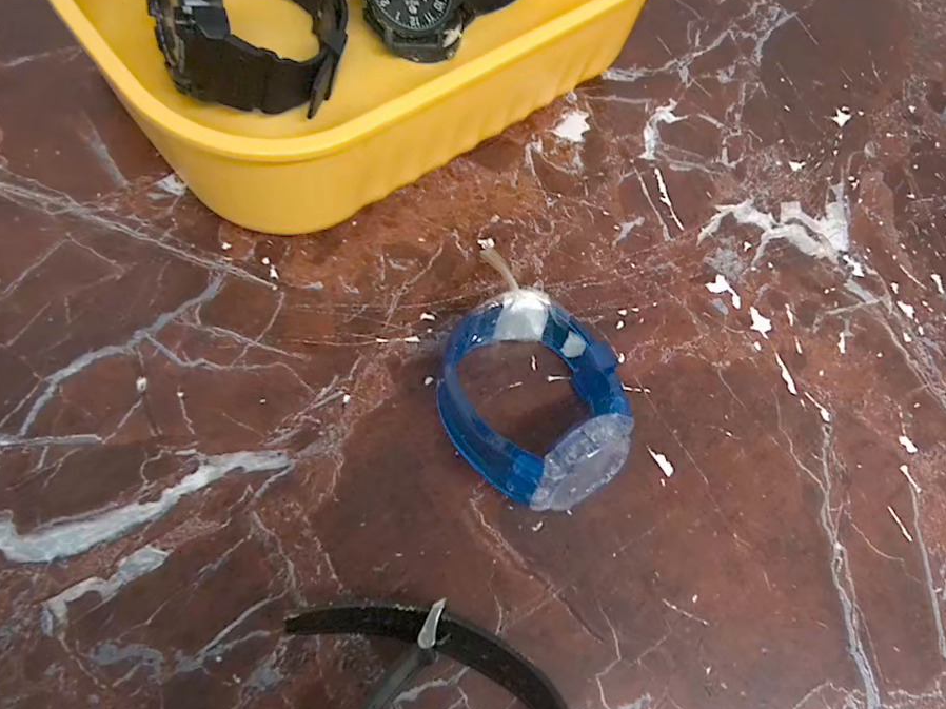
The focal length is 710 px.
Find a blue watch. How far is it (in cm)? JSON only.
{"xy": [558, 478], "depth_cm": 23.4}
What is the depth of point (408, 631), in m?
0.230
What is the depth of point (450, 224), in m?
0.302
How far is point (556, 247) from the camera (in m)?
0.311
